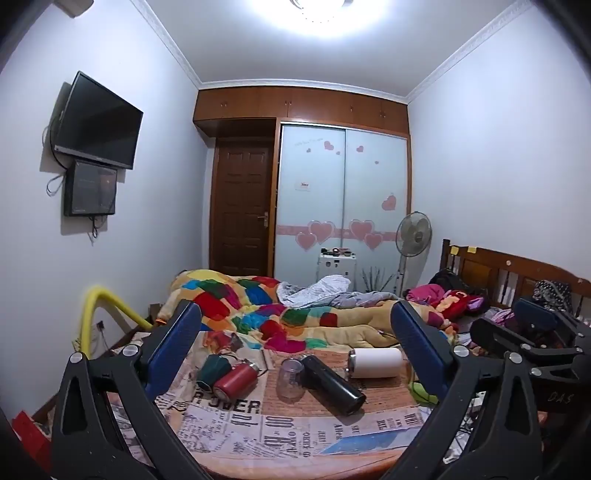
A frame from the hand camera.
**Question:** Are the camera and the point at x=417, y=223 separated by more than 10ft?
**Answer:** nope

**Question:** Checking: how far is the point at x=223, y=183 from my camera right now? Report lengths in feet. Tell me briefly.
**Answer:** I'd say 9.6ft.

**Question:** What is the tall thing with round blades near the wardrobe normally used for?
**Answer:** Blowing air to cool people

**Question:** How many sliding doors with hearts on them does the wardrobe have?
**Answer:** The wardrobe has two sliding doors with hearts.

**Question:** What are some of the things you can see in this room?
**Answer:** Wall-mounted TV, brown door, wardrobe, colourful blanket, newspaper, cylindrical containers, clothes

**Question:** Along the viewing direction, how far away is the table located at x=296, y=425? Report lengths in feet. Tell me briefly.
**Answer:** Roughly 1.2ft.

